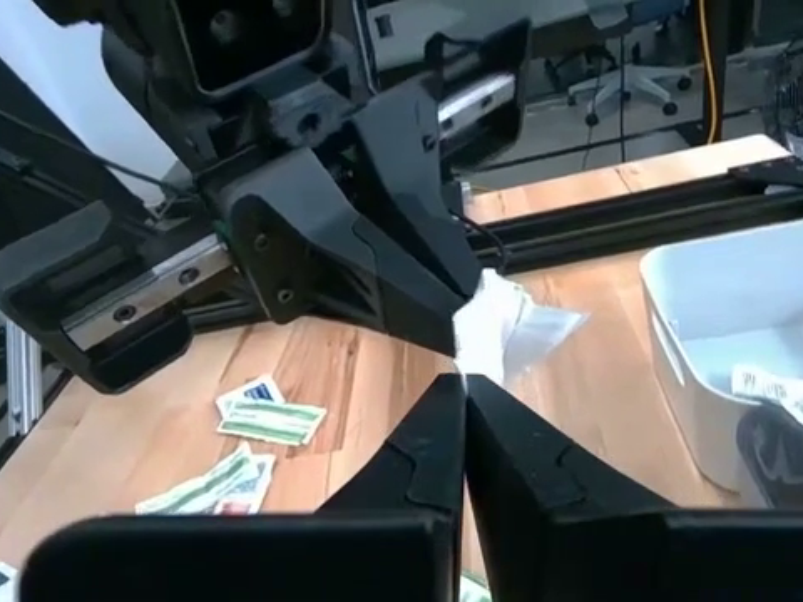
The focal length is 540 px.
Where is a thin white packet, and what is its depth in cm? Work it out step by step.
Location: (509, 328)
Endpoints: (456, 311), (545, 355)
Size in the image = √((545 - 456)² + (355 - 311)²) = 99 px
Physical size ≈ 2.7 cm
Distance = focal length · physical size / size in the image = 540 · 2.7 / 99 = 14.7 cm
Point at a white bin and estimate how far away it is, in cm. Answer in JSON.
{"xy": [780, 298], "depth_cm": 35.7}
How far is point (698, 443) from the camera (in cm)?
29.2
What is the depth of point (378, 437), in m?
0.384
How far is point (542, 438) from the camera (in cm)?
7.5
